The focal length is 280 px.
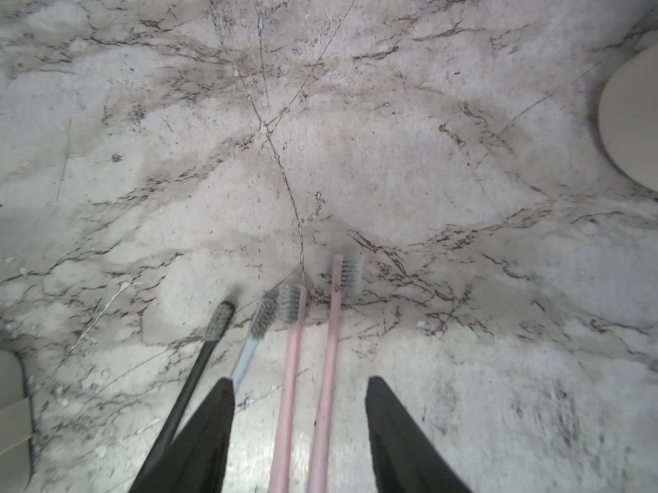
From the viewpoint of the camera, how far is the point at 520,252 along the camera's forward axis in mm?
182

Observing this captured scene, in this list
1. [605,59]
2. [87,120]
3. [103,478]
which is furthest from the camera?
[605,59]

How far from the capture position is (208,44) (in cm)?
18.6

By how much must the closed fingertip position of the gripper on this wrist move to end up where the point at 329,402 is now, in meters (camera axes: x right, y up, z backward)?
(0.009, -0.037, -0.068)

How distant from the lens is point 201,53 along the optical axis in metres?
0.185

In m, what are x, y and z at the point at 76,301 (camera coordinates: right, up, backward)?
(-0.162, -0.033, -0.161)

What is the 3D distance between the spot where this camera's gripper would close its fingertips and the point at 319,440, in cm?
8.6

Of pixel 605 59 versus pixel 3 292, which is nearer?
pixel 3 292

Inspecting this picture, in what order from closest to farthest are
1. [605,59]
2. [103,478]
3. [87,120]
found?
[103,478] → [87,120] → [605,59]

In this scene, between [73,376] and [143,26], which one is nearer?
[73,376]

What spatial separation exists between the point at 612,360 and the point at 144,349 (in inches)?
10.80

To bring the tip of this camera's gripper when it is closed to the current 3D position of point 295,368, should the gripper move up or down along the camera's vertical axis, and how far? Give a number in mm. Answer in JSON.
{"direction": "down", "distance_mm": 19}

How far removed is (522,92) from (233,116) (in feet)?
0.633

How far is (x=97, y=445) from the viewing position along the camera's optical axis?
153 millimetres

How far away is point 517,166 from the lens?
0.617ft

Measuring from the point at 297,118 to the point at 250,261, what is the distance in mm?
95

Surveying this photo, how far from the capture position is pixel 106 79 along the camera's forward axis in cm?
17.8

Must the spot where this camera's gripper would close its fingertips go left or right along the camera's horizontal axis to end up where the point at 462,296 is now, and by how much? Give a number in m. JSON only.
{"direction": "right", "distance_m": 0.089}

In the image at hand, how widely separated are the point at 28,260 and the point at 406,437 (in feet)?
0.778

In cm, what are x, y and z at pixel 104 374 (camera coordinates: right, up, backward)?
(-13.9, -7.4, -15.7)

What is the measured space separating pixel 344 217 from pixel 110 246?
0.504 feet

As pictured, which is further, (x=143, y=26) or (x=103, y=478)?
(x=143, y=26)

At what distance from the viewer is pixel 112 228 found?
0.167 meters

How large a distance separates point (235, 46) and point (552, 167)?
224mm

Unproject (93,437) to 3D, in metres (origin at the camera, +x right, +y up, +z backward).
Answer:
(-0.141, -0.107, -0.153)

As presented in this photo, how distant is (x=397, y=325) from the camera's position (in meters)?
0.171

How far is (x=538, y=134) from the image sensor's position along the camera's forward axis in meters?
0.191
